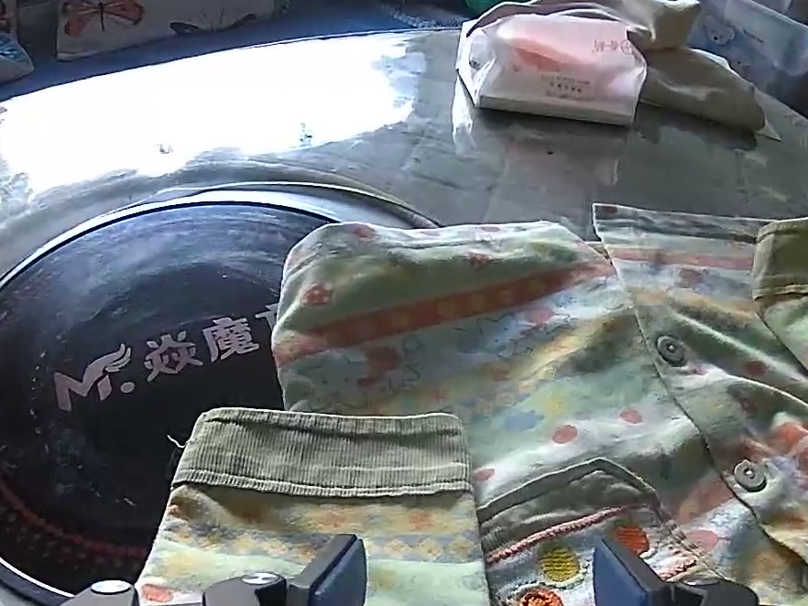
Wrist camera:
What's the distance to the round black cooktop @ (71, 392) from the camera position? No need to be exact. 24 cm
In this image, which is closer: the cuff @ (305, 454) or the patterned garment @ (743, 400)? the cuff
Compute the depth of the beige cloth @ (693, 82) in camera coordinates. No need to be exact. 54 cm
Give an estimate of the overall length of the cuff @ (305, 454). No need to be exact. 10 cm
